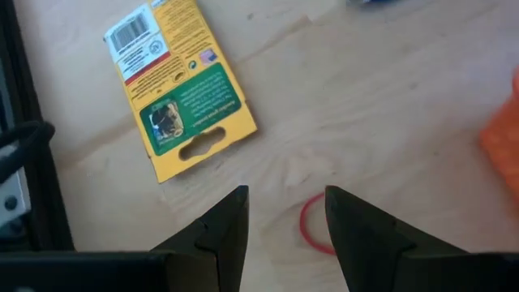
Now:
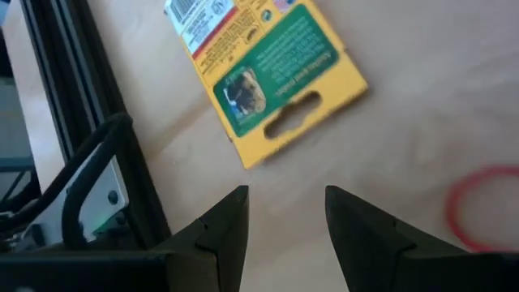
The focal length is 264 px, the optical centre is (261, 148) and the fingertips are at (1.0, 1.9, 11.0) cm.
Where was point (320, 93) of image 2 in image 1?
[225, 129]
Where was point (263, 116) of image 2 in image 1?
[180, 141]
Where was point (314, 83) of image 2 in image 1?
[221, 122]
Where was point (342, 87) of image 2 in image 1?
[241, 127]
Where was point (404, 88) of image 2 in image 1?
[280, 132]
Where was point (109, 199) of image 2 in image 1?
[6, 206]
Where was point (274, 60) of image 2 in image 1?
[194, 99]
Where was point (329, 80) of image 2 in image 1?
[232, 121]
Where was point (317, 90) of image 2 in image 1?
[223, 127]
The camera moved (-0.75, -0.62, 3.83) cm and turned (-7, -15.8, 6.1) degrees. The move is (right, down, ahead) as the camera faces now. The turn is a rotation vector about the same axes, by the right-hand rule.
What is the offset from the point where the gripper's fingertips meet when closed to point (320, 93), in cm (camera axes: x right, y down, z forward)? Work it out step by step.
Match in image 1: (225, 129)
Lens distortion: small
Corrected for the turn = (225, 129) rotated by (7, 15.8, -6.1) degrees = (295, 96)
Shift in x = 295 − 320 = -25 px
Pixels from centre = 295 − 261 = 34 px
Depth = (focal length × move right − pixels from centre × move ahead) ÷ shift = (264 × (-0.75) − 34 × 3.83) ÷ (-25) = (-198 − 130.22) ÷ (-25) = -328.22 ÷ (-25) = 13.1 cm
Right of the camera = (x − centre x) × depth ÷ focal length = (320 − 261) × 13.1 ÷ 264 = 2.9 cm
Down from the camera = (y − centre y) × depth ÷ focal length = (93 − 148) × 13.1 ÷ 264 = -2.7 cm
From the fingertips = (right, down, depth) − fingertips = (2.9, -2.7, 13.1) − (1.0, 1.9, 11.0) = (1.9, -4.6, 2.1) cm
Would the fingertips close on that exact spot? no
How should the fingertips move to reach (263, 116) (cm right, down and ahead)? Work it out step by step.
Match in image 1: (180, 141)
Lens distortion: small, but the shift is too small to rely on once the turn is undone
Depth ≈ 14.3 cm
Right of the camera = (x − centre x) × depth ÷ focal length = (263 − 261) × 14.3 ÷ 264 = 0.1 cm
Down from the camera = (y − centre y) × depth ÷ focal length = (116 − 148) × 14.3 ÷ 264 = -1.7 cm
From the fingertips = (right, down, depth) − fingertips = (0.1, -1.7, 14.3) − (1.0, 1.9, 11.0) = (-0.9, -3.6, 3.3) cm
Would the fingertips close on that exact spot? no
